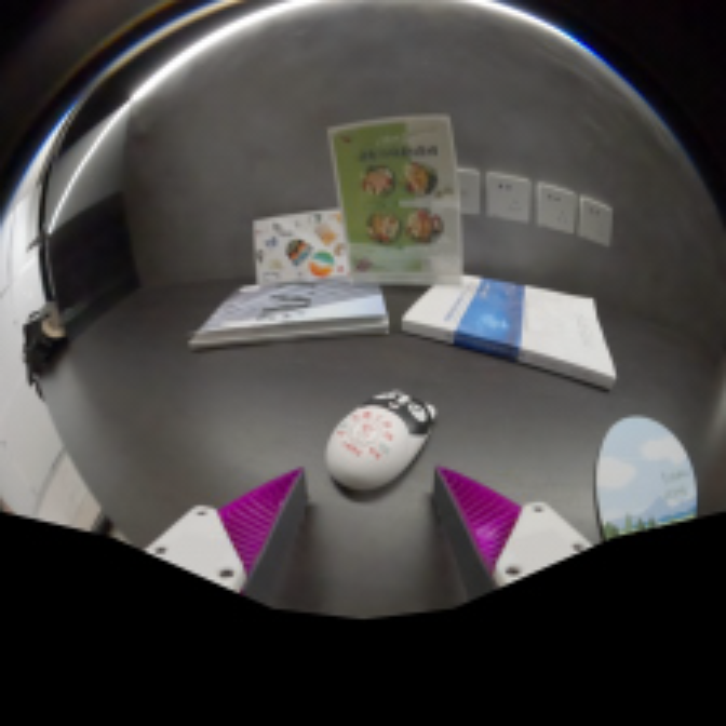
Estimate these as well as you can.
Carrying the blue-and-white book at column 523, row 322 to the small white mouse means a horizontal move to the left in the frame.
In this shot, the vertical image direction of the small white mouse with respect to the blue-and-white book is down.
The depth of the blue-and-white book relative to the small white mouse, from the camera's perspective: farther.
